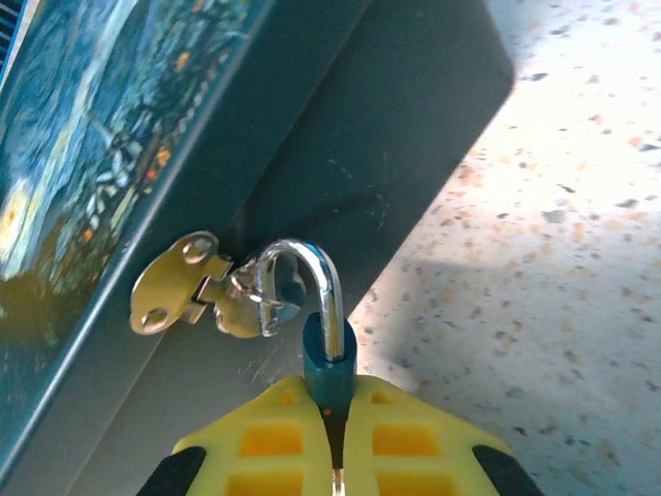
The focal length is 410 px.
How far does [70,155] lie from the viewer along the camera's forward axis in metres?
0.087

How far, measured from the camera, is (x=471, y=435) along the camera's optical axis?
2.60 inches

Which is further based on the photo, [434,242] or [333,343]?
[434,242]

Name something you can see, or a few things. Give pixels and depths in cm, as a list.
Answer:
- shut tin (93, 155): 8.0 cm
- padlock (328, 362): 7.7 cm

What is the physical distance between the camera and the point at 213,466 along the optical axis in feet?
0.193

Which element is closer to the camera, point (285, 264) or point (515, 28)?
point (285, 264)

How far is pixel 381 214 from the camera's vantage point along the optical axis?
0.105 meters

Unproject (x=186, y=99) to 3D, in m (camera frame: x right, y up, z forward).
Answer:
(-0.022, 0.023, 0.061)

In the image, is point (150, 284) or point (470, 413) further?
point (470, 413)

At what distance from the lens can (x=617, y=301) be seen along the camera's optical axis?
8.6cm

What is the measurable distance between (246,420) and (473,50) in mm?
92

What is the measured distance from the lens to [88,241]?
0.238 feet

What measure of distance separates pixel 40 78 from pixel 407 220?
4.48 inches

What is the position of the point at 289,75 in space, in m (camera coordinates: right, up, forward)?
(-0.007, 0.027, 0.062)

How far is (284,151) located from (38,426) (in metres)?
0.066

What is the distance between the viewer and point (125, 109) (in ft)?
0.244

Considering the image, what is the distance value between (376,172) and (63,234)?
0.221ft

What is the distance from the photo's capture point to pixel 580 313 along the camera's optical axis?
0.294 ft
